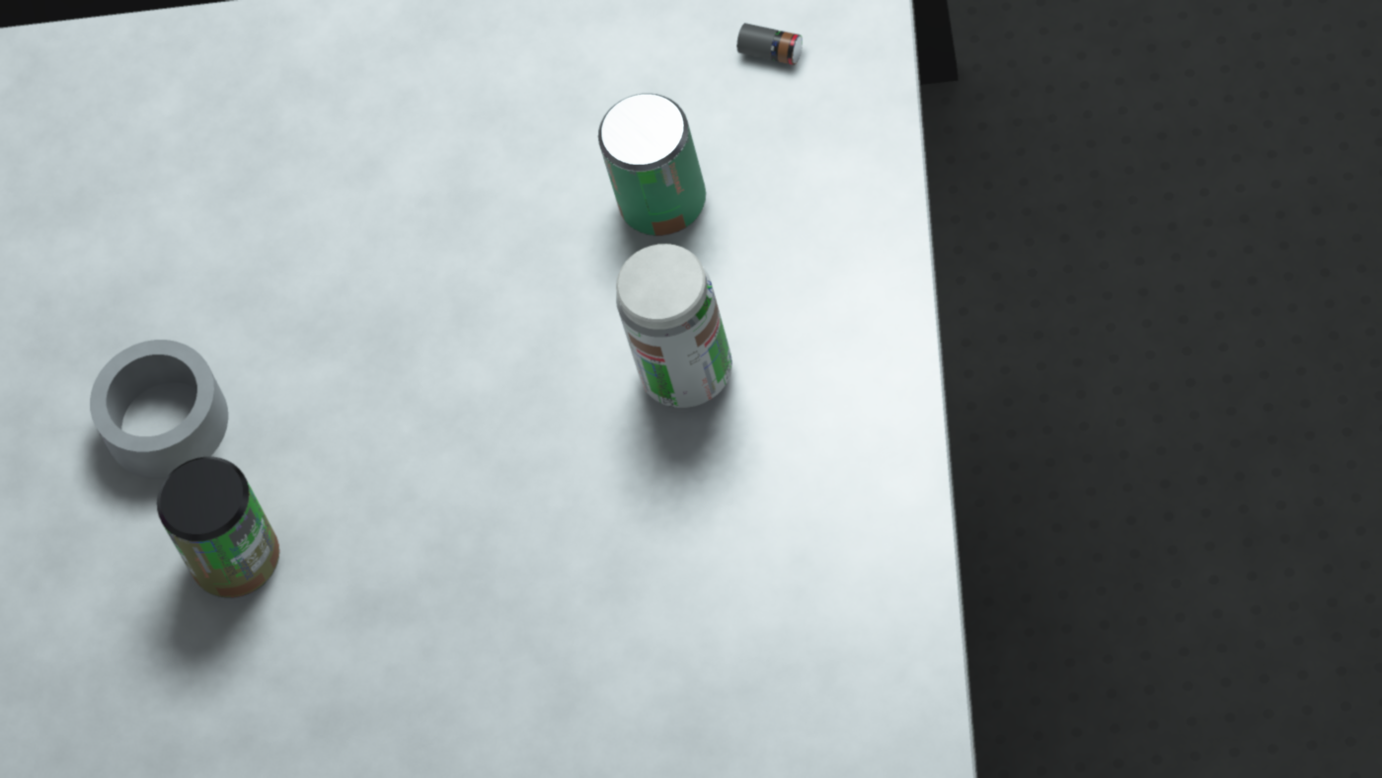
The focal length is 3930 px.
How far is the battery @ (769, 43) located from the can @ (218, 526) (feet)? 2 feet
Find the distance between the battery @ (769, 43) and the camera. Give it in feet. 11 feet
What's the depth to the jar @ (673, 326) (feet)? 10 feet
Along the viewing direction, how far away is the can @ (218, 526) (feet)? 10 feet
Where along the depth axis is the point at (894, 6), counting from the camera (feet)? 11 feet
